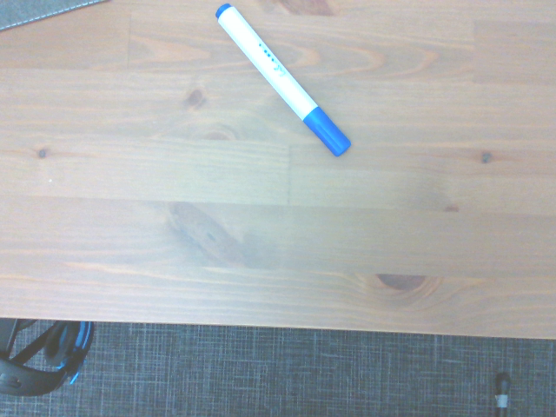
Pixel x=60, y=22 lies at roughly 0.39 meters from the camera.
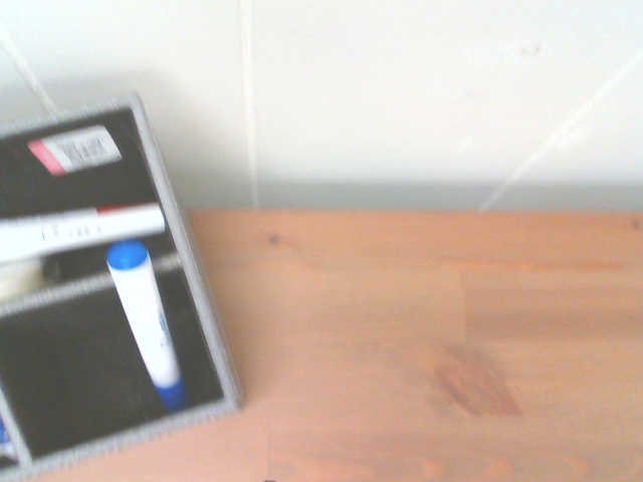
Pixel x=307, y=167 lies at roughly 0.41 meters from the camera.
